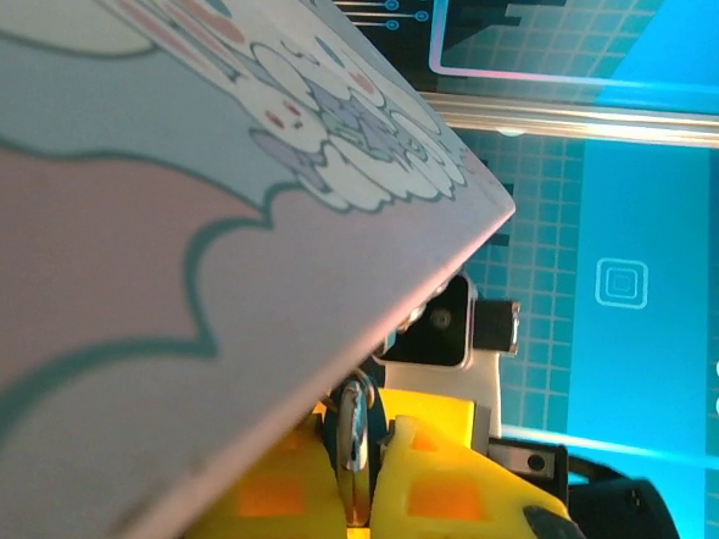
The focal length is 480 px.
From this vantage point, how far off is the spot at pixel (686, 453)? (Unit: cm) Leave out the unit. 67.3
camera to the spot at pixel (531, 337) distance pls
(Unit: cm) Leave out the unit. 72.9
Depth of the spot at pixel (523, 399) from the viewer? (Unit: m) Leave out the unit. 0.712
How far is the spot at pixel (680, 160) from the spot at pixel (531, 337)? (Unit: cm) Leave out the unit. 37.3
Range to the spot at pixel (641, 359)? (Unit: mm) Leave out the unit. 705
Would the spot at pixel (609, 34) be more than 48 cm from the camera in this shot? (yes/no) Yes
